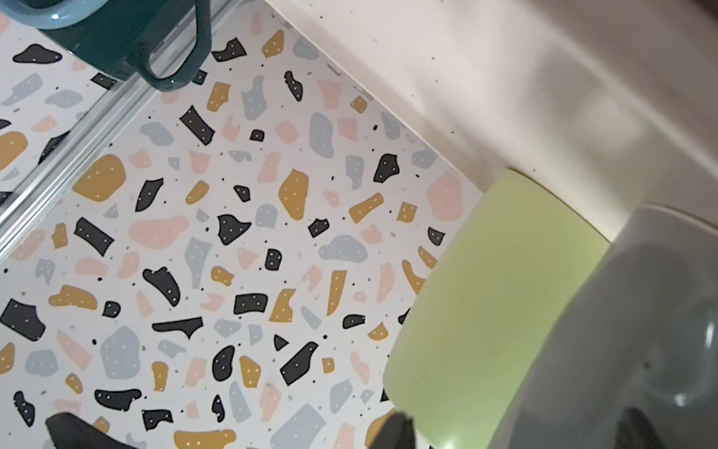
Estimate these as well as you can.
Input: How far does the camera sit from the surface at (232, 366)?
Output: Around 834 mm
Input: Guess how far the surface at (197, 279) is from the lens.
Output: Around 841 mm
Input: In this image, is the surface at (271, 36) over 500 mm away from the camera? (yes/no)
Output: Yes
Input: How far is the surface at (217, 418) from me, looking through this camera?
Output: Around 839 mm
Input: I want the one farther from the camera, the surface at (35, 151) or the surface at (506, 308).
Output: The surface at (35, 151)
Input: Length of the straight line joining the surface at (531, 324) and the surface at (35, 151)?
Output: Around 769 mm
